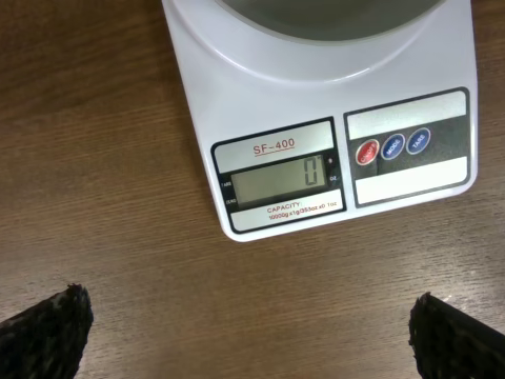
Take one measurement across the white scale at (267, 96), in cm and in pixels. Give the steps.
Actual size ≈ 15.6 cm
Opposite edges: (193, 121), (478, 121)
Apparent size = 478 − 193 = 285 px
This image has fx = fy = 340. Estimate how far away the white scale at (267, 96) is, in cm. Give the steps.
Distance from the camera = focal length × actual size ÷ apparent size = 340 × 15.6 ÷ 285 = 18.6 cm
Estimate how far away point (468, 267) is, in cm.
22.5
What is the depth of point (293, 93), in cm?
17.8
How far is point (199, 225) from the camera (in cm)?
21.8
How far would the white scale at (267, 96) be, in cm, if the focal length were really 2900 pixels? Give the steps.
Distance from the camera = focal length × actual size ÷ apparent size = 2900 × 15.6 ÷ 285 = 158.7 cm
